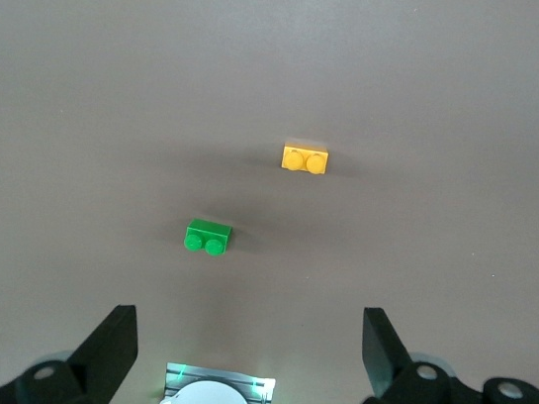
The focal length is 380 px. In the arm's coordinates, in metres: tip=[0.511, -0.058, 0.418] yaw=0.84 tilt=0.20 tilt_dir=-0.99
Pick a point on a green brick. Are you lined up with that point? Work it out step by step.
Green brick: pixel (208, 236)
Going straight down, the gripper lands at: (283, 133)
Offset right in the image ≈ -0.115 m
Offset up in the image ≈ -0.150 m
Image right, in the arm's axes = (cos(yaw), sin(yaw)) = (cos(0.84), sin(0.84)) = (0.667, 0.745)
Image up, in the arm's axes = (-sin(yaw), cos(yaw)) = (-0.745, 0.667)
Move = offset right × image right + offset up × image up = -0.115 × (0.667, 0.745) + (-0.150) × (-0.745, 0.667) = (0.035, -0.186) m
New position = tip + move = (0.511, -0.058) + (0.035, -0.186) = (0.546, -0.244) m
Distance to move = √(0.035² + (-0.186)²) = 0.189 m
Lined up (within 0.02 m)? 0.189 ≥ 0.02, so no
